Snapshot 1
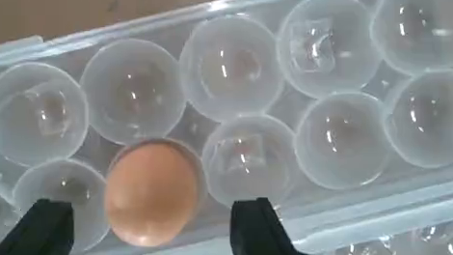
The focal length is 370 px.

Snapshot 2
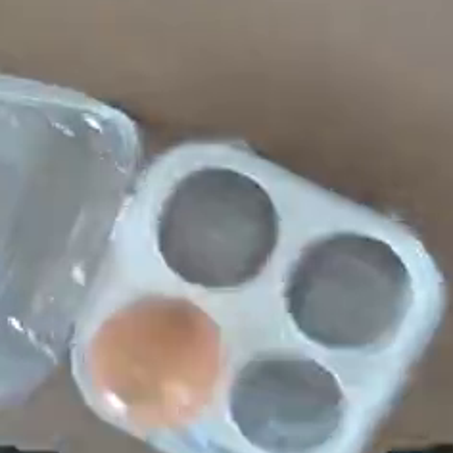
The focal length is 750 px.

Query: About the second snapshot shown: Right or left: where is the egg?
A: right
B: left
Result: B
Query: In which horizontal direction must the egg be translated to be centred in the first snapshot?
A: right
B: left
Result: A
